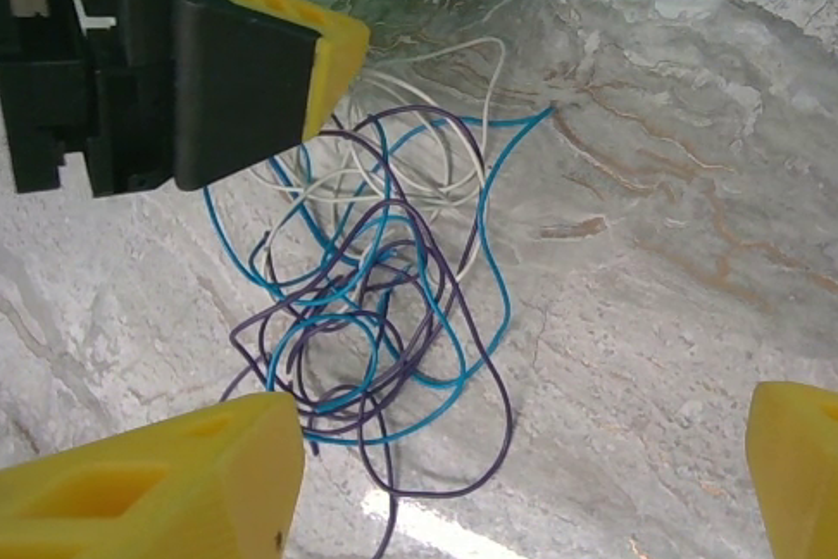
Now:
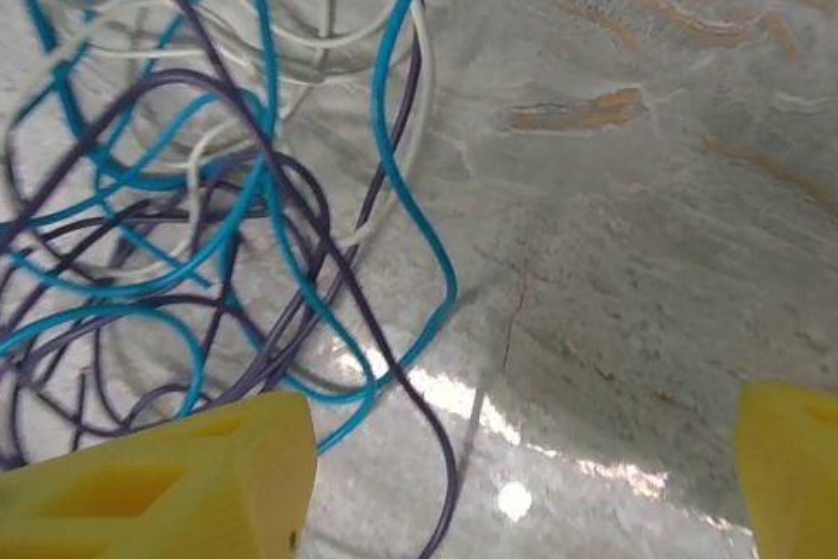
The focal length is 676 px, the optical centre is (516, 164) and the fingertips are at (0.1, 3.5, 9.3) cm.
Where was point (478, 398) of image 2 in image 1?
[519, 382]
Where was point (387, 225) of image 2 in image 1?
[472, 288]
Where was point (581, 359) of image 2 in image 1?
[574, 357]
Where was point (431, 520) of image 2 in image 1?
[491, 456]
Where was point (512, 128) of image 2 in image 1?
[541, 237]
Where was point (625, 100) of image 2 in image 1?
[596, 223]
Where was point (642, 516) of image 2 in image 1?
[605, 442]
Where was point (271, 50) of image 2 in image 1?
[415, 196]
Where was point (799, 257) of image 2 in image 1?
[679, 298]
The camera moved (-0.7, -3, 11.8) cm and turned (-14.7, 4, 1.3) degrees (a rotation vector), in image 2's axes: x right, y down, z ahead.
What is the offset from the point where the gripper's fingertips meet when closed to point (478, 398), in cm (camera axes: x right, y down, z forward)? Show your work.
In image 1: (519, 382)
Lens distortion: small
Without the rotation = (519, 382) rotated by (14.7, -4, -1.3) degrees = (475, 202)
Shift in y = 202 - 398 = -196 px
Pixels from centre = 202 - 164 = 38 px
Depth = (focal length * move down - pixels from centre * move ahead) / shift = (676 * (-3) - 38 * 11.8) / (-196) = (-2028 - 448.4) / (-196) = -2476.4 / (-196) = 12.6 cm
Right of the camera = (x - centre x) * depth / focal length = (478 - 516) * 12.6 / 676 = -0.7 cm
Down from the camera = (y - centre y) * depth / focal length = (398 - 164) * 12.6 / 676 = 4.4 cm
From the fingertips = (right, down, depth) - fingertips = (-0.7, 4.4, 12.6) - (0.1, 3.5, 9.3) = (-0.8, 0.9, 3.3) cm
If I closed now, would that point be between the fingertips? no
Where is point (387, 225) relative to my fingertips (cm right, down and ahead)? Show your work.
In image 1: (472, 288)
Lens distortion: small
Without the rotation = (472, 288) rotated by (14.7, -4, -1.3) degrees = (426, 115)
Shift in y = 115 - 225 = -110 px
Pixels from centre = 115 - 164 = -49 px
Depth = (focal length * move down - pixels from centre * move ahead) / shift = (676 * (-3) - (-49) * 11.8) / (-110) = (-2028 - (-578.2)) / (-110) = -1449.8 / (-110) = 13.2 cm
Right of the camera = (x - centre x) * depth / focal length = (387 - 516) * 13.2 / 676 = -2.5 cm
Down from the camera = (y - centre y) * depth / focal length = (225 - 164) * 13.2 / 676 = 1.2 cm
From the fingertips = (right, down, depth) - fingertips = (-2.5, 1.2, 13.2) - (0.1, 3.5, 9.3) = (-2.6, -2.3, 3.9) cm
If I closed now, would that point be between the fingertips? no
